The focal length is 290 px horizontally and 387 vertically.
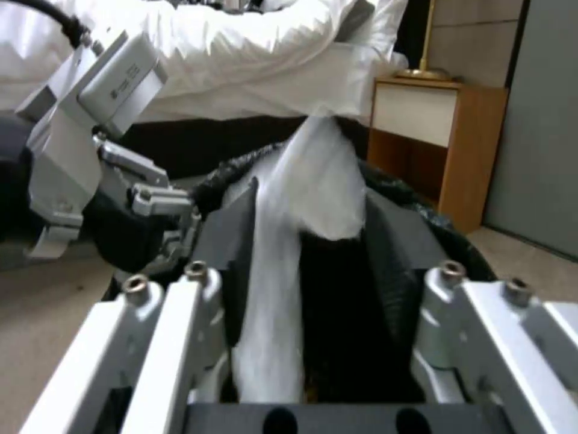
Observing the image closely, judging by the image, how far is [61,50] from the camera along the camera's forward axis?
612mm

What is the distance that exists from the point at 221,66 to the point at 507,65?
1.041 metres

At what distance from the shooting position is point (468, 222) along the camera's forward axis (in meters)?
1.141

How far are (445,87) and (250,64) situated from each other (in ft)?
2.037

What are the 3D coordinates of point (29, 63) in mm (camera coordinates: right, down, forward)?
(-522, -234, 586)

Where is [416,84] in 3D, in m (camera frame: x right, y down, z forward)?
(0.449, -0.354, 1.031)

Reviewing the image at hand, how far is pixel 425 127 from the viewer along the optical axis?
1.031 metres

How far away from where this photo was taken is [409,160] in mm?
1429

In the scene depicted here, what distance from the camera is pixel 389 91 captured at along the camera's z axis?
1.143 meters

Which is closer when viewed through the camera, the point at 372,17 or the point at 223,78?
the point at 223,78

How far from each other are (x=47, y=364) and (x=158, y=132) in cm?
46.3

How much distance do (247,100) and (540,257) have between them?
107.6 centimetres

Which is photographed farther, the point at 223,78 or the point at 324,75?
the point at 324,75

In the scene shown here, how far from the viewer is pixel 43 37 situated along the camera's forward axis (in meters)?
0.593

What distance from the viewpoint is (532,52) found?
3.359 feet

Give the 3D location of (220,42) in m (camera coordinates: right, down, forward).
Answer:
(-0.185, -0.352, 0.781)

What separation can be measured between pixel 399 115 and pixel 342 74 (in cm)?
24.8

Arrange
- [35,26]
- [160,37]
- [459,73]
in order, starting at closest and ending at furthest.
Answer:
1. [35,26]
2. [160,37]
3. [459,73]

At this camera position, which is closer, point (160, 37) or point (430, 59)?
point (160, 37)

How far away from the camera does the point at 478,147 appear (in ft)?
3.449

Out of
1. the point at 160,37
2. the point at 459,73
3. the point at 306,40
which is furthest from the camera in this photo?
the point at 459,73

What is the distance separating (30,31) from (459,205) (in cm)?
127.0

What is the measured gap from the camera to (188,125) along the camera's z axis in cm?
83.1
